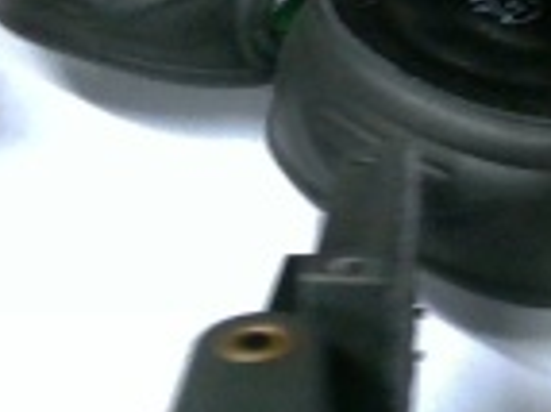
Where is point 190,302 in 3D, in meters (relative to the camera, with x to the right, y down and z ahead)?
(-0.014, 0.017, 0.154)

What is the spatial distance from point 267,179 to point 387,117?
2.82 inches

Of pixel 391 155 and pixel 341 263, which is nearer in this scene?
pixel 341 263

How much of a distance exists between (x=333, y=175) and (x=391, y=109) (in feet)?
0.044

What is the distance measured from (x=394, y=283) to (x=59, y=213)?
0.113 meters

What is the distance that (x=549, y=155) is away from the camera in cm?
9.0

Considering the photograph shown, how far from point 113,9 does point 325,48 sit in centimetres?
5.2

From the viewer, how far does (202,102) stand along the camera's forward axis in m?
0.183

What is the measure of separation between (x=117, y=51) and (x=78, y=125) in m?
0.036

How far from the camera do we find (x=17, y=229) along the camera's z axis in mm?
169

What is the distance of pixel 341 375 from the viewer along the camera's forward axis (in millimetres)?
71

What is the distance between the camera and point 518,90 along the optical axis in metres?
0.095

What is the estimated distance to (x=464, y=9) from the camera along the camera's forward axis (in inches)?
4.34

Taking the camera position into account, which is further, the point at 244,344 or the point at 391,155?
the point at 391,155

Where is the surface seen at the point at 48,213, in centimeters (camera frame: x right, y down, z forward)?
(-4.2, 0.1, 17.0)

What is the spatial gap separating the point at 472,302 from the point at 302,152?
0.051 m

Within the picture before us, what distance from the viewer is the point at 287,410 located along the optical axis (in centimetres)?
6.3

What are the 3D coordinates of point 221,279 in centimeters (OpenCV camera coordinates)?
(-0.9, 1.3, 15.5)

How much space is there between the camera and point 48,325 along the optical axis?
155 millimetres

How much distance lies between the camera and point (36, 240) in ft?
0.546
